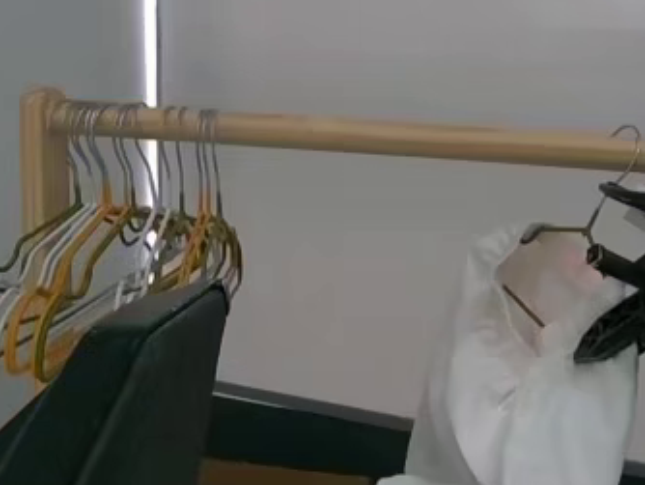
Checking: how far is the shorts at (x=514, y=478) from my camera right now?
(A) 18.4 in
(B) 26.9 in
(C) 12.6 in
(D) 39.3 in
A
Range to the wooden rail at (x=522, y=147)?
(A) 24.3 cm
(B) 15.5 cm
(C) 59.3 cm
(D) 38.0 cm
C
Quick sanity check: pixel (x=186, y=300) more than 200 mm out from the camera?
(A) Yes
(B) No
B
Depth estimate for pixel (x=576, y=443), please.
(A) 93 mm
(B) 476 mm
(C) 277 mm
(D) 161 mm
B
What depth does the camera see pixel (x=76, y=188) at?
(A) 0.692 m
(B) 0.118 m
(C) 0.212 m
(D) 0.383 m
A
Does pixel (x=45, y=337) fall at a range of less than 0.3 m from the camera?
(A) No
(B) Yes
A
